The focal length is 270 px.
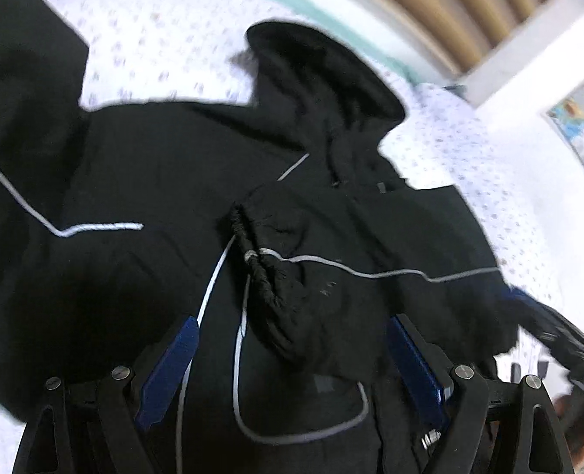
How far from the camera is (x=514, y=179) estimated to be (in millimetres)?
613

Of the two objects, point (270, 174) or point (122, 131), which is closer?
point (122, 131)

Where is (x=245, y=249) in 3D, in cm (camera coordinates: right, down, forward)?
(-2.9, 0.8, 16.5)

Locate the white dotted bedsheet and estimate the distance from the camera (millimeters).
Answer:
[160,50], 248 millimeters

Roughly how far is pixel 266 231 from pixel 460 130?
2.654ft

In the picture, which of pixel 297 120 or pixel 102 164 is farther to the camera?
pixel 297 120

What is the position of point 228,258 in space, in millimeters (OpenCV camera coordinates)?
(-41, 14, 170)

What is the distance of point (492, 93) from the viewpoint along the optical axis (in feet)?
2.271

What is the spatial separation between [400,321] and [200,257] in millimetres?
121

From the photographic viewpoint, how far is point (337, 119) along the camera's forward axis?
1.104ft

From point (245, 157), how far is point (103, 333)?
177mm

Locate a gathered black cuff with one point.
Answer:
[273, 293]

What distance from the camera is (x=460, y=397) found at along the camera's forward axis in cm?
5.5

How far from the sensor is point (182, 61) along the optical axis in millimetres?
260

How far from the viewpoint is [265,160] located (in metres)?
0.239

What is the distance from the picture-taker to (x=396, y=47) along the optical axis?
720 millimetres

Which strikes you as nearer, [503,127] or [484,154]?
[484,154]

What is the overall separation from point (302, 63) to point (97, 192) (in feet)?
1.119

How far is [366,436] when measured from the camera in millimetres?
153
